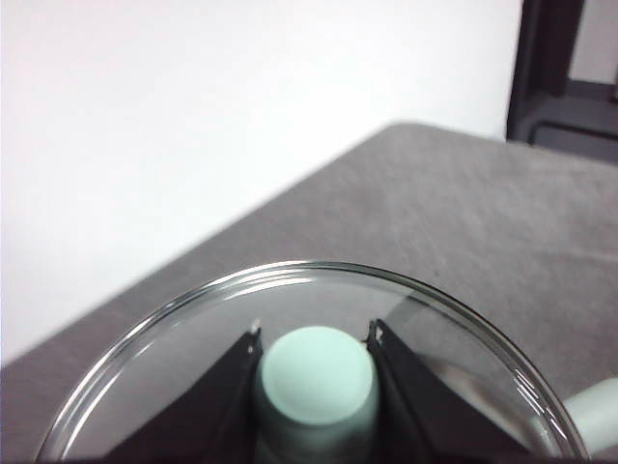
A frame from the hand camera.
What distance separates the spot at pixel [408, 237] from the spot at pixel [491, 101] (centimetres)?
Answer:
Just about 80.0cm.
Could you work out the distance between the spot at pixel [304, 255] and the spot at pixel [556, 210] (centimetres)?
Answer:
Roughly 35.0cm in a straight line.
Which has more distance from the camera: the spot at pixel [5, 369] or the spot at pixel [491, 101]?
Answer:
Probably the spot at pixel [491, 101].
Is the spot at pixel [391, 258] in excess of 76cm from the lens? (yes/no)
Answer:
No.
Which sits in front relative to the camera, the spot at pixel [408, 237] or the spot at pixel [574, 363]?
Answer:
the spot at pixel [574, 363]
Let me know the depth of the spot at pixel [304, 255]. I need it in centimetres.
Answer:
56.5cm or so.
Distance of the spot at pixel [556, 210] from the lens (centimetres)?
Answer:
Around 60.1cm.
